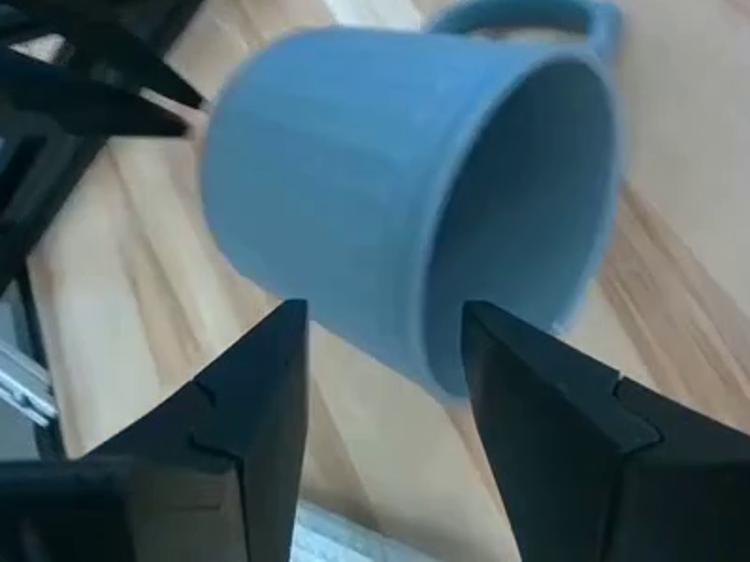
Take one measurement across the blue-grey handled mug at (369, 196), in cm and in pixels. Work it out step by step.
Physical span: about 10.8 cm
Edge pixels: (204, 199), (615, 193)
Apparent span = sqrt((615 - 204)^2 + (199 - 193)^2) = 411 px
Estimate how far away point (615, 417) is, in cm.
6.7
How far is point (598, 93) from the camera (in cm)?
14.4
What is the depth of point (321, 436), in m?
0.227
